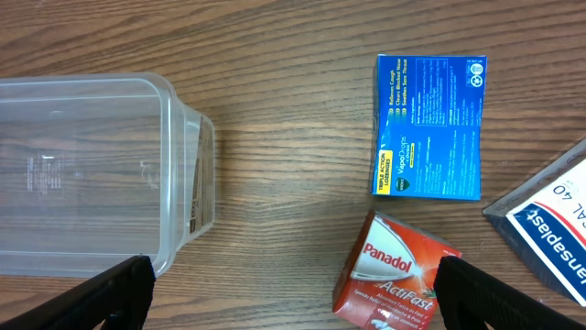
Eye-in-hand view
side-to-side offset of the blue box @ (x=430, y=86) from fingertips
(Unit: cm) 10.8 cm right.
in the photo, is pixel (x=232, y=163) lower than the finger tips No.
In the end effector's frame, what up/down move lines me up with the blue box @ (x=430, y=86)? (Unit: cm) 3.0 cm up.
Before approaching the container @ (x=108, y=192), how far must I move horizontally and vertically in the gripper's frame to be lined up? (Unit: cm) 18.7 cm left, 8.1 cm down.
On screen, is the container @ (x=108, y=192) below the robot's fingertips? No.
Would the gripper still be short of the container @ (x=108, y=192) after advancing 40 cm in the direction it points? No.
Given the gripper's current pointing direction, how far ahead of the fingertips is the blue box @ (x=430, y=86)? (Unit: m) 0.163 m.
